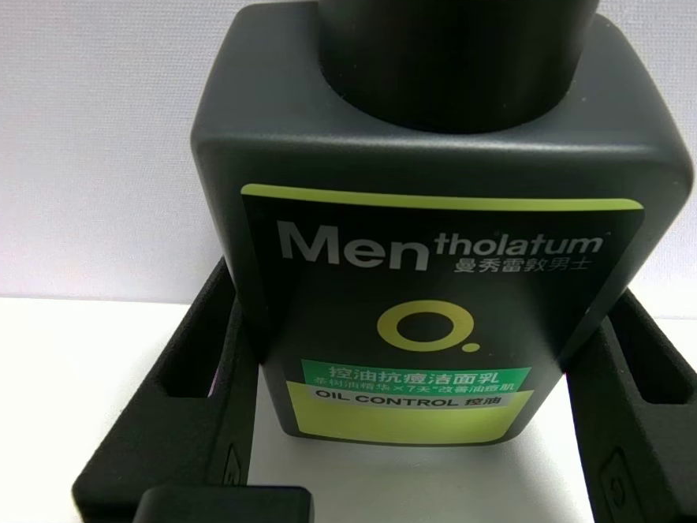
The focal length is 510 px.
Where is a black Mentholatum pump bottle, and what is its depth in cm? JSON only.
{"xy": [441, 158], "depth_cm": 6.2}
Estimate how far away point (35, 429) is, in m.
0.143
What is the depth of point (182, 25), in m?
0.098
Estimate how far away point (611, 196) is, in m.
0.065
